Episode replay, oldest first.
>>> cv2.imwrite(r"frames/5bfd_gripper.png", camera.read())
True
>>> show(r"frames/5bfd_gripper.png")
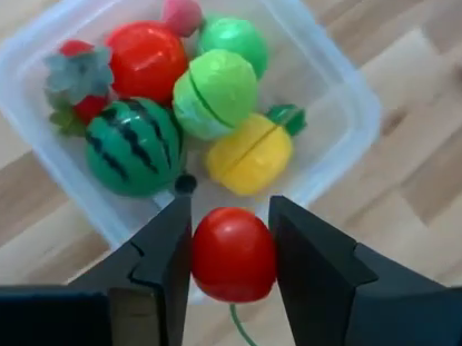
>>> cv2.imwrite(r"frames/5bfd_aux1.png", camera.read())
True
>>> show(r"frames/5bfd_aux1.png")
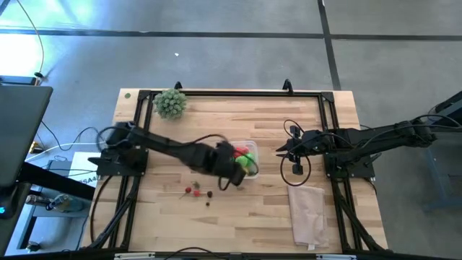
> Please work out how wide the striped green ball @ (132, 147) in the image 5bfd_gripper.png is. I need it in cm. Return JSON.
{"value_cm": 5.5}
